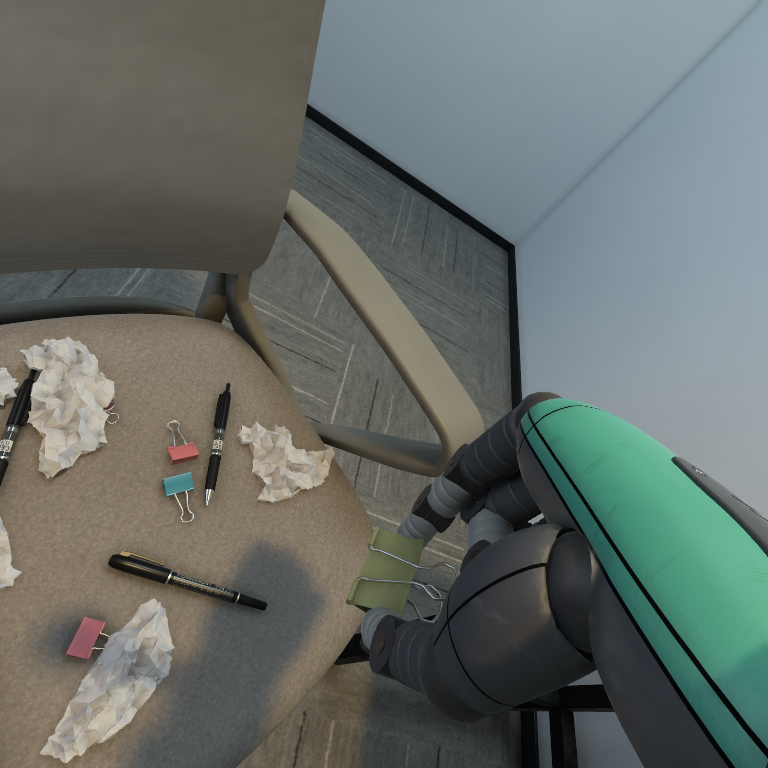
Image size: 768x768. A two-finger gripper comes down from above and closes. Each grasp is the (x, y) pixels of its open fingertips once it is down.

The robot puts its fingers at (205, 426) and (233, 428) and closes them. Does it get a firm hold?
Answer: Yes

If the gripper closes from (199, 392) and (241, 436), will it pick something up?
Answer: No

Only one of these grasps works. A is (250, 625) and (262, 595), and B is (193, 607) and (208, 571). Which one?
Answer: B

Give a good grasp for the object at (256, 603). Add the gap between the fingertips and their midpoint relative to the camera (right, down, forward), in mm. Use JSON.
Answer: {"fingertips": [[182, 604], [198, 566]], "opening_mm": 32, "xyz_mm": [-170, 176, 405]}

